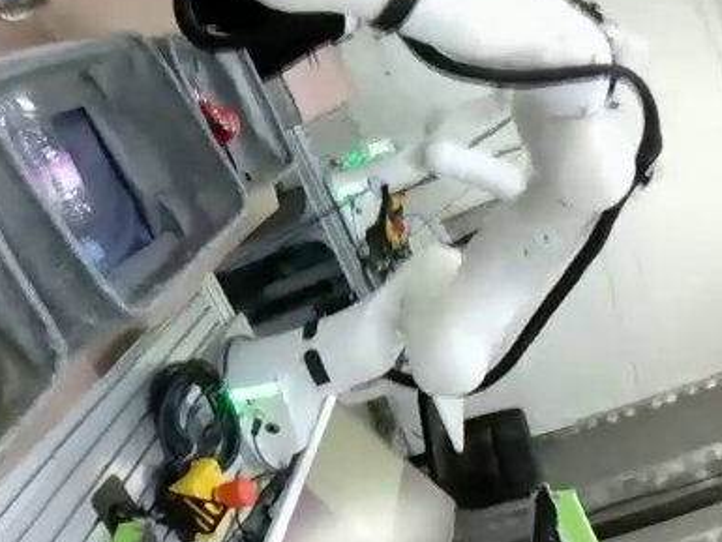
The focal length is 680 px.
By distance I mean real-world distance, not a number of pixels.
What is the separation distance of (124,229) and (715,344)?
3.80 metres

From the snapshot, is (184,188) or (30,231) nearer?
(30,231)

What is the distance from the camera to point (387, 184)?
226.2 cm

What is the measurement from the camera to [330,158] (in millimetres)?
2258

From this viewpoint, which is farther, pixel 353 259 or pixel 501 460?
pixel 501 460

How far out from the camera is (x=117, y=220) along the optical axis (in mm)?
644

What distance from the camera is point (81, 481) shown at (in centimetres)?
65.2

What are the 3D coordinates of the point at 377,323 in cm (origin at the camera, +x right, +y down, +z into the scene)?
(2.4, 7.4, 96.0)

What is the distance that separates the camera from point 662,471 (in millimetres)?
3369

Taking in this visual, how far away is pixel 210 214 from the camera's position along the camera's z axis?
694 mm

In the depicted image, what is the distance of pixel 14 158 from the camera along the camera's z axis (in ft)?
1.32

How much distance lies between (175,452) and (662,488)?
10.507 ft

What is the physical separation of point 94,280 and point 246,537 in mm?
601

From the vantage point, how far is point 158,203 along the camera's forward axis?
2.302 feet

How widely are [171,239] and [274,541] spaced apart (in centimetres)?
44.1

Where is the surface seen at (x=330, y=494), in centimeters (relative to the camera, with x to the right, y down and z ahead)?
(-4.5, 35.0, 102.9)

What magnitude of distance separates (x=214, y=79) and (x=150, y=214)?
0.35 metres

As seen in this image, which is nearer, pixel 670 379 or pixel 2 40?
pixel 2 40

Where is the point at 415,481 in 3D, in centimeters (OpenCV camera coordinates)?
(10.9, 40.5, 127.3)

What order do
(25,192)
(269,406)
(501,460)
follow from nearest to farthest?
(25,192), (269,406), (501,460)

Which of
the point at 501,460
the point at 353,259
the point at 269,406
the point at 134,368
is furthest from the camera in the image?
the point at 501,460

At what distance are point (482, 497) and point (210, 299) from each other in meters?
2.20

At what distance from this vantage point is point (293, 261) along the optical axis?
8.037ft
